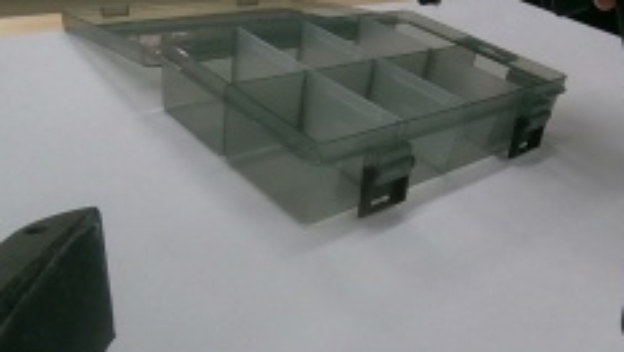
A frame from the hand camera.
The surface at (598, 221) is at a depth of 28.8 cm.
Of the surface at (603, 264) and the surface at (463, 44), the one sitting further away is the surface at (463, 44).
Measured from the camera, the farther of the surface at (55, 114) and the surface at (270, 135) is the surface at (55, 114).
